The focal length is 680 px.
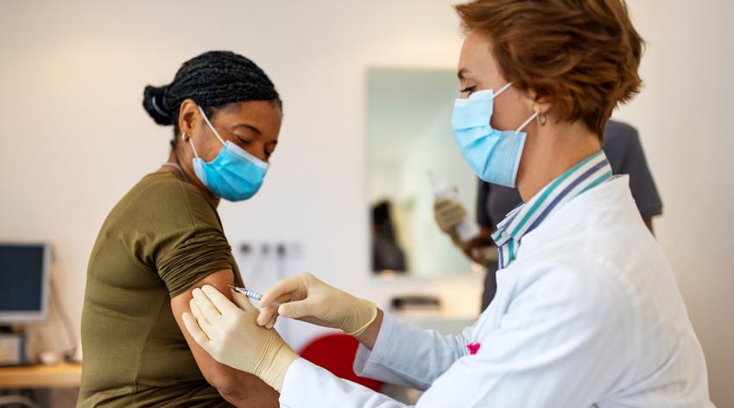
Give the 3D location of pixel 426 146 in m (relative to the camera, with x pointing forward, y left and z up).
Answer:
(3.74, -0.33, 0.32)

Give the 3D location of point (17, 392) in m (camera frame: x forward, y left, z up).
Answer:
(3.29, 1.70, -0.91)

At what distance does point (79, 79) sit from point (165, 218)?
2.67 metres

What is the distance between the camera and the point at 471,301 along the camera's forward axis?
3.75 metres

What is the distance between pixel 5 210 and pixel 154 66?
40.3 inches

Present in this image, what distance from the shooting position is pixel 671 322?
0.92 metres

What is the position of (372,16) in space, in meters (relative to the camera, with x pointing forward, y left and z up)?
(3.75, -0.03, 1.04)

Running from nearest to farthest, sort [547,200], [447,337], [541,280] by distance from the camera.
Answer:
[541,280] < [547,200] < [447,337]

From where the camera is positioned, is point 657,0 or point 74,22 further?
point 74,22

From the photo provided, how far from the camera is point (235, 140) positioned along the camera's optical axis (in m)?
1.38

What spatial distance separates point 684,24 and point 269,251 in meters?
2.35

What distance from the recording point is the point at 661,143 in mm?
1966

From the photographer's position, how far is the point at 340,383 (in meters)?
1.05

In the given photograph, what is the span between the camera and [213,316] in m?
1.08

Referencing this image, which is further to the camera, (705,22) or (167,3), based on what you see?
(167,3)

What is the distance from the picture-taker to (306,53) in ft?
12.0

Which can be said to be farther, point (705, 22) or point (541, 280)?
point (705, 22)

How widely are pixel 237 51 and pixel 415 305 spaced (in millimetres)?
1652

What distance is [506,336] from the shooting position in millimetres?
903

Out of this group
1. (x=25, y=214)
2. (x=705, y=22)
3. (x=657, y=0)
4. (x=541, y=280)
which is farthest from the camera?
(x=25, y=214)

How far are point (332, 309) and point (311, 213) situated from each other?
2.40 meters

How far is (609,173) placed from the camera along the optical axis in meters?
1.05

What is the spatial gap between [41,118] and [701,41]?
303 cm
